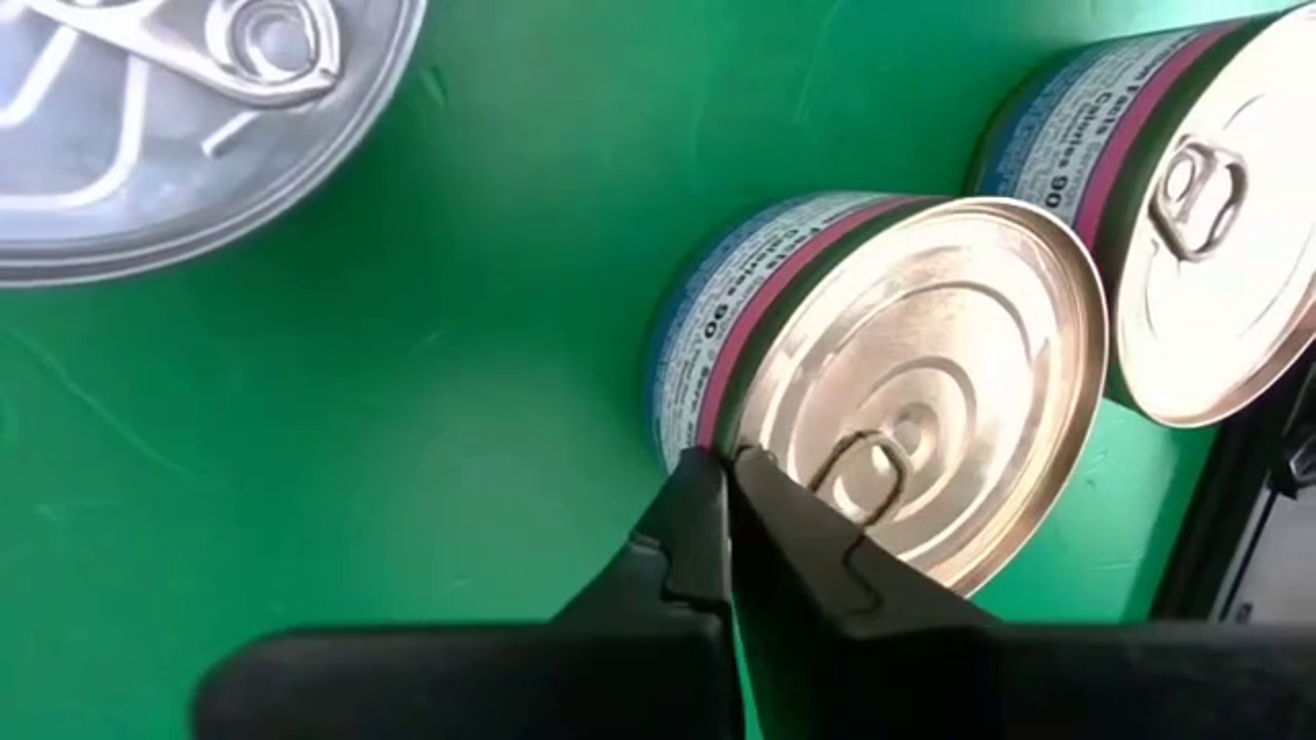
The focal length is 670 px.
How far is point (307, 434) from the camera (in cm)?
11.7
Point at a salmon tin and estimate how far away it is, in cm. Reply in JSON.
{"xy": [879, 338], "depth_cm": 11.3}
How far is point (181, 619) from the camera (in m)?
0.119
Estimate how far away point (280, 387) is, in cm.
11.3
